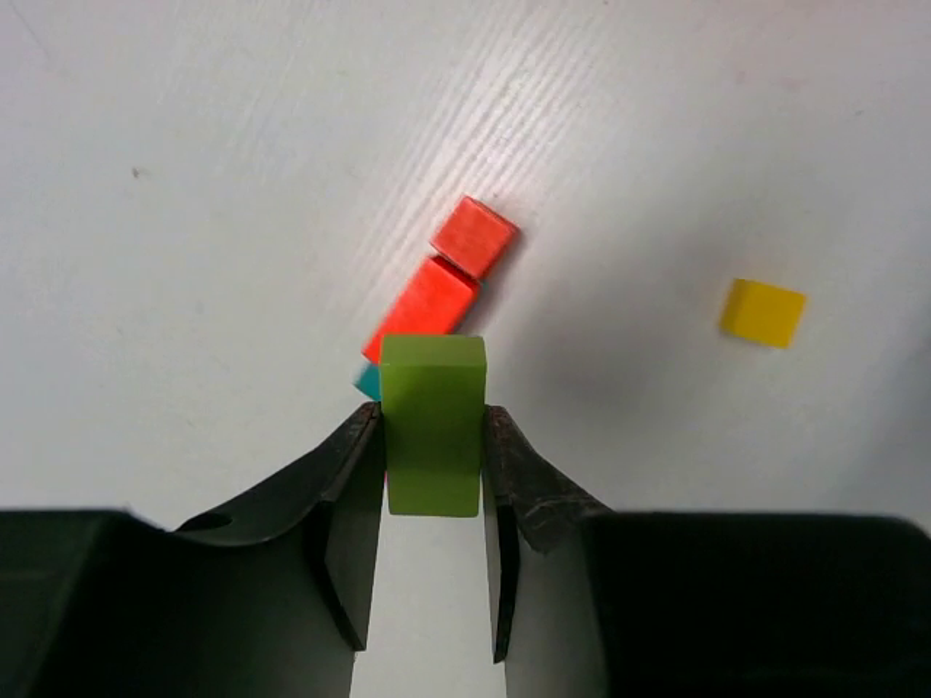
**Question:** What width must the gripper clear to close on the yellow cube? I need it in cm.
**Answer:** 3.1

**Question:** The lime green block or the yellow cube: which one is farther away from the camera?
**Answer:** yellow cube

